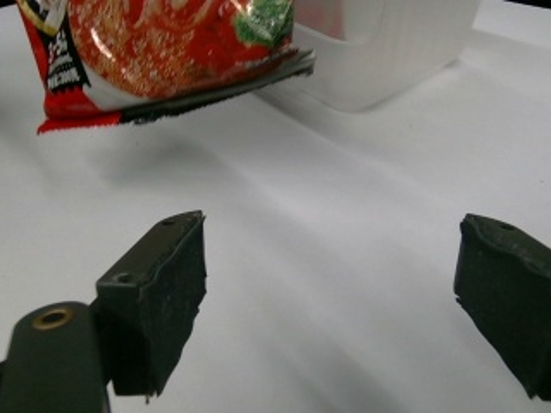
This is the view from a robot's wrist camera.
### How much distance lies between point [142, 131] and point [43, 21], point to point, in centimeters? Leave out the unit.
9.0

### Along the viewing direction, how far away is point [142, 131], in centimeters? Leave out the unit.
26.5

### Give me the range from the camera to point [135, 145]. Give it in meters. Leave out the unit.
0.254

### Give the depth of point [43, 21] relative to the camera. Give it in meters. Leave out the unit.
0.186

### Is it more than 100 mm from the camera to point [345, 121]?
Yes

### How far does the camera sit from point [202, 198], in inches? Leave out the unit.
8.3

